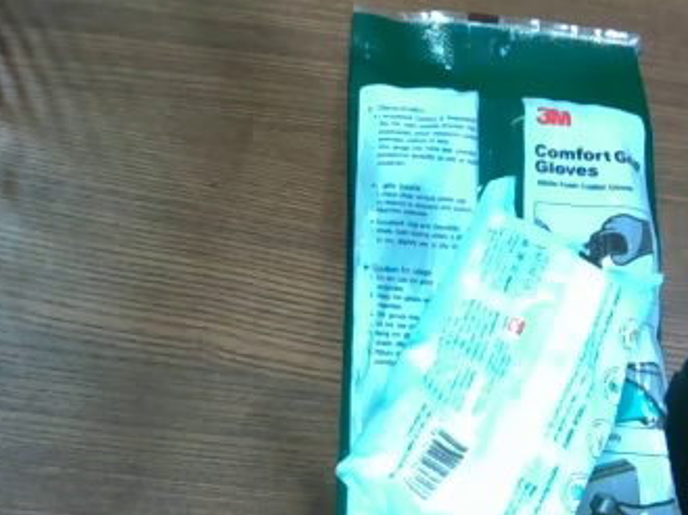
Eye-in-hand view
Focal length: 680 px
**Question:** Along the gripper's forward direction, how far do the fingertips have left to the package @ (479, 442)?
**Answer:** 3.5 in

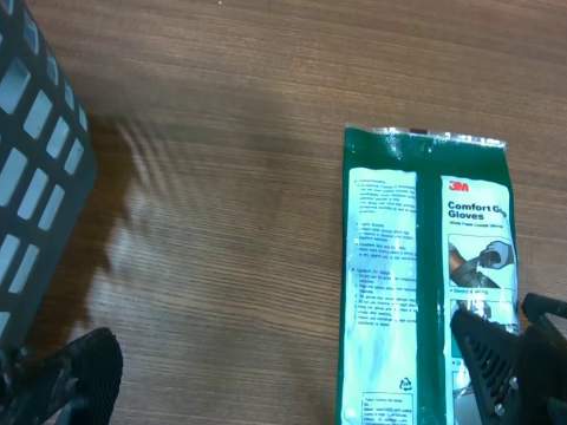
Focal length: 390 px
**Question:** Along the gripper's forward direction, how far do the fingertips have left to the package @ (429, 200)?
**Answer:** 7.5 in

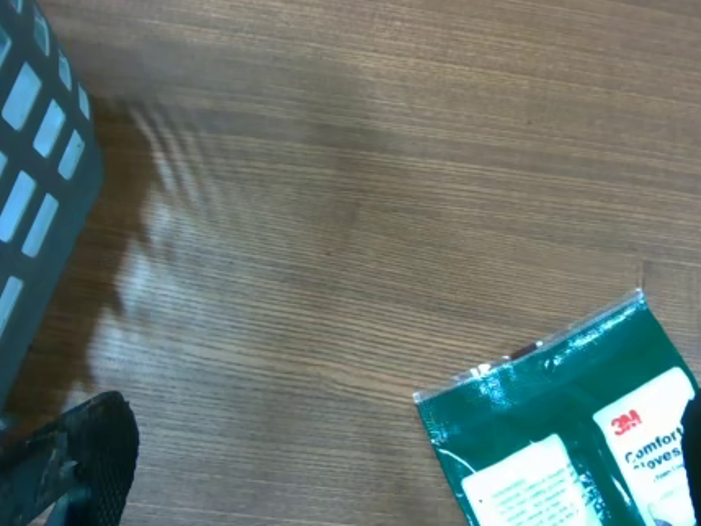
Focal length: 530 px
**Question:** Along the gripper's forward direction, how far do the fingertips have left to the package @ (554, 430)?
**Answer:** 4.8 in

